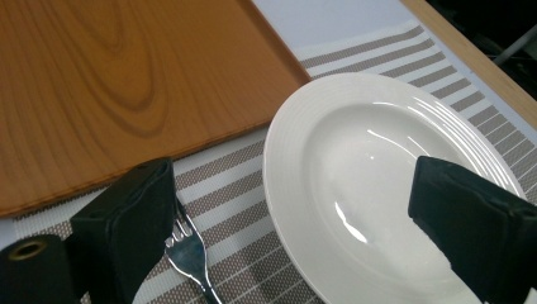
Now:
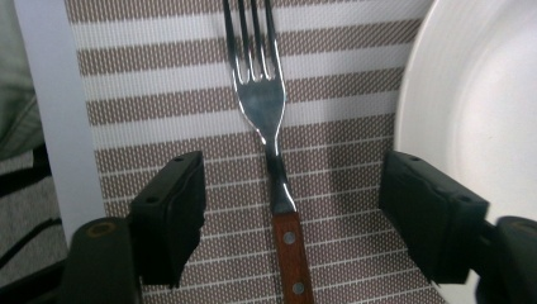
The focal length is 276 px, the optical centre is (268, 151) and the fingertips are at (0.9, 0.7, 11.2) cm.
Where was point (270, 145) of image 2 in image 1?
[204, 282]
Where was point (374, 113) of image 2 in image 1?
[263, 234]
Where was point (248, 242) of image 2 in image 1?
out of view
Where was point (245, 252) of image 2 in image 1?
out of view
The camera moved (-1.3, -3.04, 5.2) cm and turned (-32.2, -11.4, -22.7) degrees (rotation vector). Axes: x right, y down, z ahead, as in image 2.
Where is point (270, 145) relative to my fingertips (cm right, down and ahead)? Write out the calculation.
Same point in image 1: (204, 282)
Lens distortion: small
With the camera's turn undone = (204, 282) rotated by (32.2, 11.4, 22.7) degrees = (251, 100)
Shift in y = 100 - 145 = -45 px
Pixels from centre = 100 - 151 = -51 px
Depth = (focal length * move down - pixels from centre * move ahead) / shift = (276 * (-3.04) - (-51) * 5.2) / (-45) = (-839.04 - (-265.2)) / (-45) = -573.84 / (-45) = 12.8 cm
Right of the camera = (x - centre x) * depth / focal length = (270 - 268) * 12.8 / 276 = 0.1 cm
Down from the camera = (y - centre y) * depth / focal length = (145 - 151) * 12.8 / 276 = -0.3 cm
Offset = (right, down, depth) - fingertips = (0.1, -0.3, 12.8) - (0.9, 0.7, 11.2) = (-0.8, -1.0, 1.6) cm
Between the fingers? no
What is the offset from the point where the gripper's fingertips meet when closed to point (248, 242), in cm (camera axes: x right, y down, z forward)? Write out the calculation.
Same point in image 1: out of view, so can't triangulate
Depth by eye: about 14.1 cm
Right of the camera = (x - centre x) * depth / focal length = (248 - 268) * 14.1 / 276 = -1.0 cm
Down from the camera = (y - centre y) * depth / focal length = (242 - 151) * 14.1 / 276 = 4.6 cm
Offset = (right, down, depth) - fingertips = (-1.0, 4.6, 14.1) - (0.9, 0.7, 11.2) = (-1.9, 3.9, 2.9) cm
Between the fingers? no
